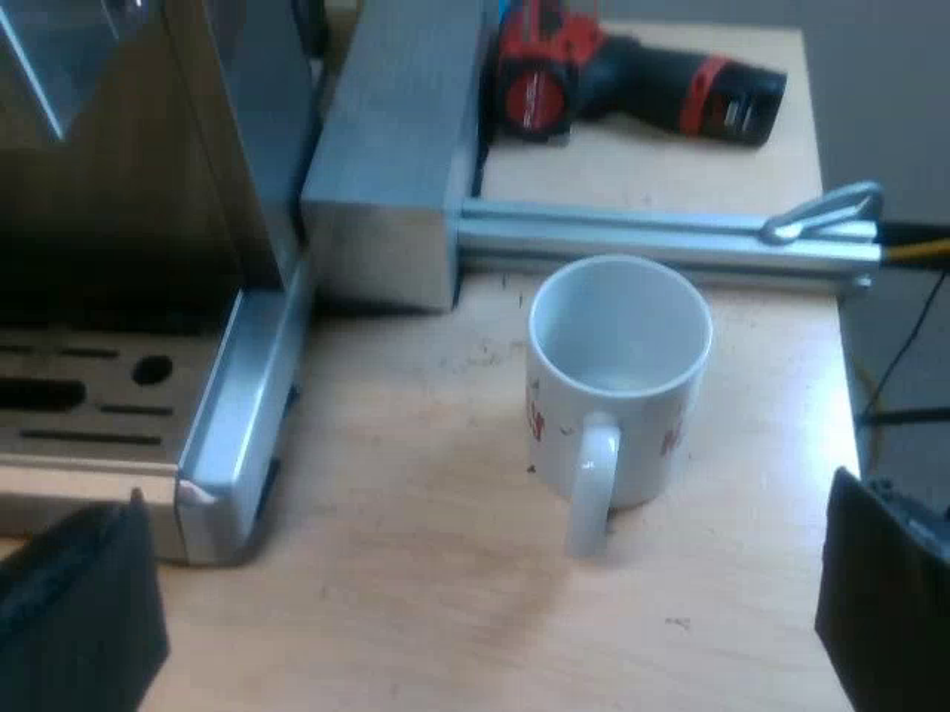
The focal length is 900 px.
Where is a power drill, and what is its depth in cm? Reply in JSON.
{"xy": [639, 82], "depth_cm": 62.1}
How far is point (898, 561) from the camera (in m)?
0.090
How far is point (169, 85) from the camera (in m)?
0.385
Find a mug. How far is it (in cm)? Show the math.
Location: (616, 371)
Endpoints: (614, 510), (622, 255)
Span in the image = √((622 − 614)² + (510 − 255)²) = 255 px
Actual span ≈ 12.5 cm
Distance = focal length × actual span / span in the image = 900 × 12.5 / 255 = 44.1 cm
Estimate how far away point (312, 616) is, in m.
0.422
